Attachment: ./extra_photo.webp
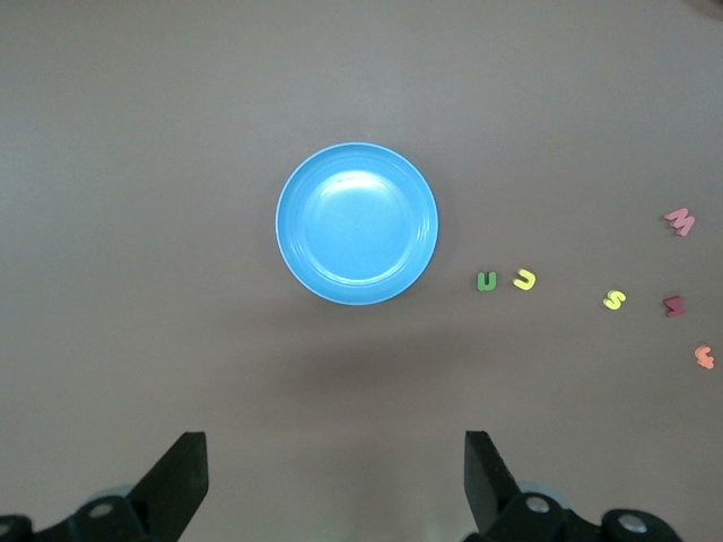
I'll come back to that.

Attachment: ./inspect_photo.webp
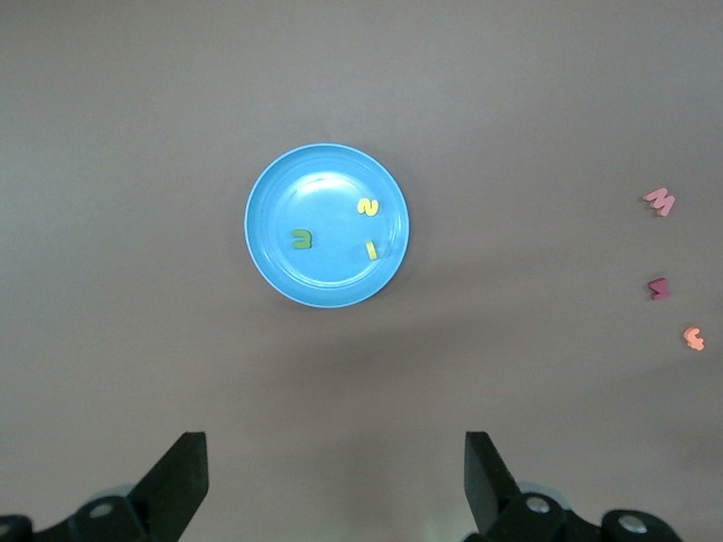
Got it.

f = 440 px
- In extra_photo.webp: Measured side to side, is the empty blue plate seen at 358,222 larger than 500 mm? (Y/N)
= N
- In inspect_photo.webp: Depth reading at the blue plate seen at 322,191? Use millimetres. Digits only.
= 535
